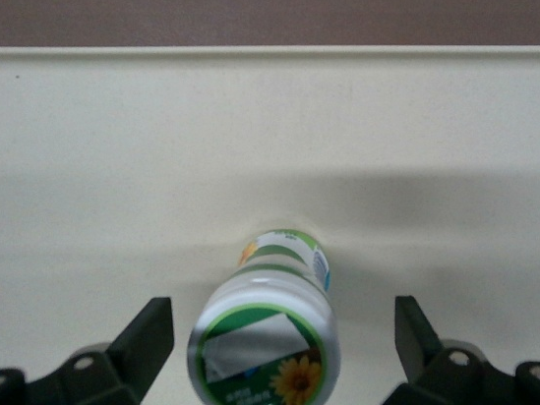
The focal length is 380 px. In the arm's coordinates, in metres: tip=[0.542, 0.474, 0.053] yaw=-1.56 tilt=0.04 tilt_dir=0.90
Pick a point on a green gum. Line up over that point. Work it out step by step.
Green gum: at (270, 331)
Going straight down, the gripper lands at: (285, 299)
Offset right in the image ≈ -0.003 m
Offset up in the image ≈ -0.001 m
Image right, in the arm's axes = (cos(yaw), sin(yaw)) = (cos(-1.56), sin(-1.56)) = (0.011, -1.000)
Image up, in the arm's axes = (-sin(yaw), cos(yaw)) = (1.000, 0.011)
Move = offset right * image right + offset up * image up = -0.003 * (0.011, -1.000) + (-0.001) * (1.000, 0.011) = (-0.001, 0.003) m
Target = tip + move = (0.542, 0.474) + (-0.001, 0.003) = (0.541, 0.477) m
Length of the move = sqrt((-0.001)^2 + 0.003^2) = 0.003 m
Lined up to begin with (within 0.02 m)? 0.003 < 0.02, so yes
